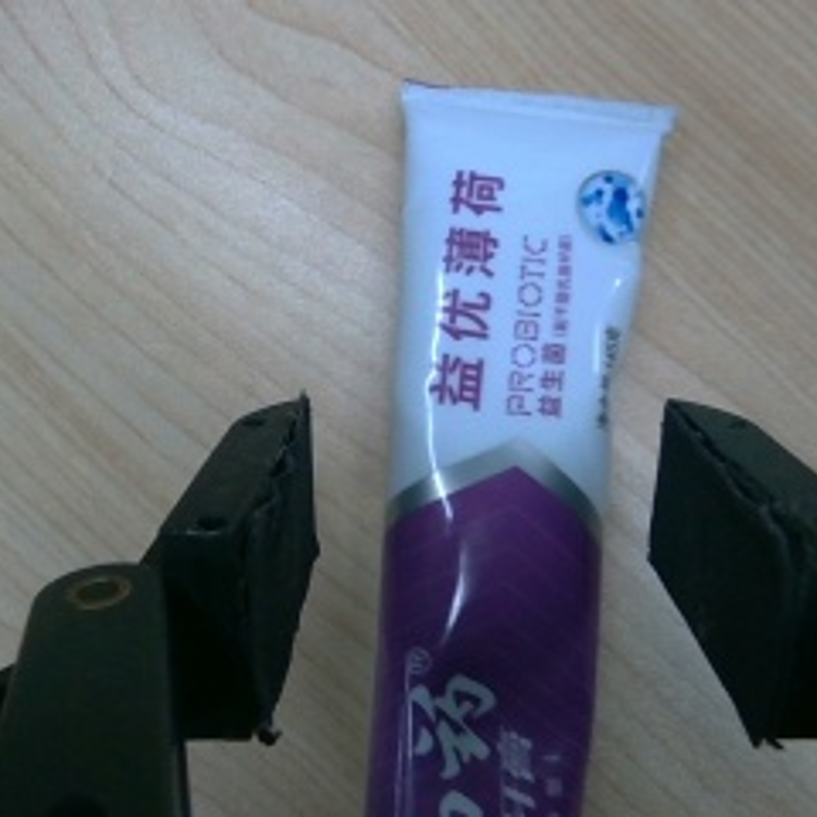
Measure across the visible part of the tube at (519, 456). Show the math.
Physical span ≈ 3.3 cm
Endpoints: (392, 450), (606, 461)
Span in the image = √((606 - 392)² + (461 - 450)²) = 214 px
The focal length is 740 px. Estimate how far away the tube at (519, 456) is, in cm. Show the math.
Distance from the camera = focal length · physical span / span in the image = 740 · 3.3 / 214 = 11.4 cm
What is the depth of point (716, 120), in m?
0.135
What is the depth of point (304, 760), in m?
0.120
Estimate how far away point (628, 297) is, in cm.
11.8
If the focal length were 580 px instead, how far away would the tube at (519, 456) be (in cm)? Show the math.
Distance from the camera = focal length · physical span / span in the image = 580 · 3.3 / 214 = 8.9 cm
